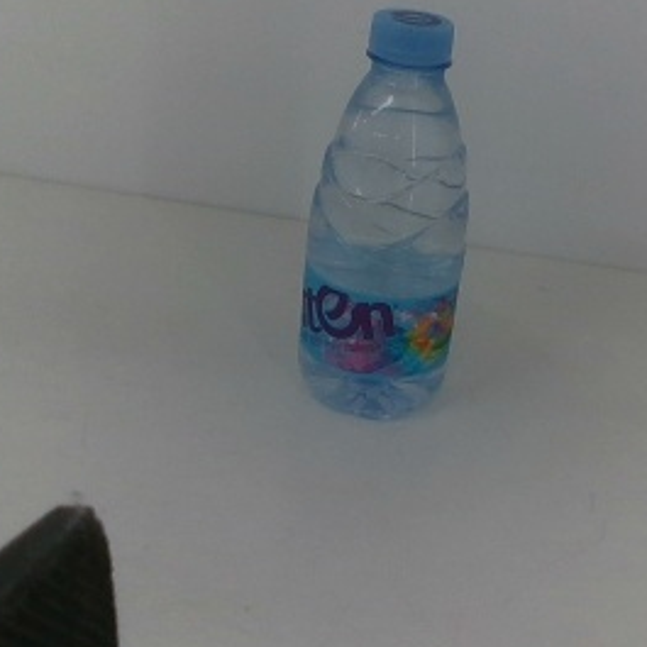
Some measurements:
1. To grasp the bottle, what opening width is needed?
61 millimeters
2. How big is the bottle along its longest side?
167 millimeters
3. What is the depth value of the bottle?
422 millimeters
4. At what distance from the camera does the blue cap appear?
399 millimeters
